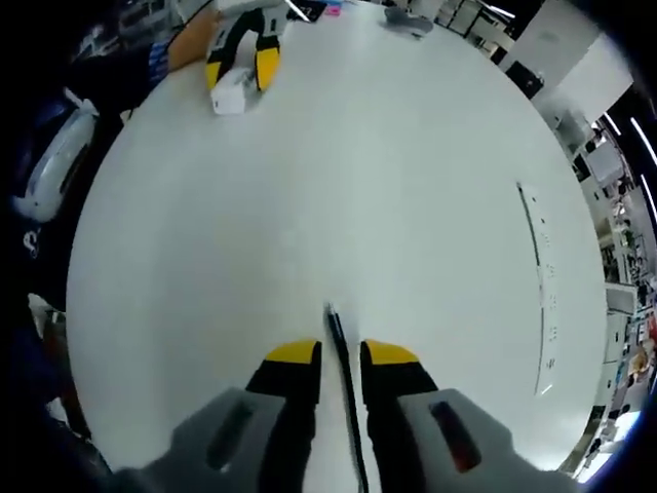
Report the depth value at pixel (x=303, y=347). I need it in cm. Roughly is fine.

Roughly 10 cm from the viewpoint.

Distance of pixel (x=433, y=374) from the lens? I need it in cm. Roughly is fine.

The depth is 13 cm.

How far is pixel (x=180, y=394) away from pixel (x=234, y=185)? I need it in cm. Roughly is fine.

I get 17 cm.

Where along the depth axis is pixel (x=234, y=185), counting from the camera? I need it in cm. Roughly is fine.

It's 15 cm away.

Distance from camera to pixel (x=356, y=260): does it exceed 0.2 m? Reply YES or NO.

NO

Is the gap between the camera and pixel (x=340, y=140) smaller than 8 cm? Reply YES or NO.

NO

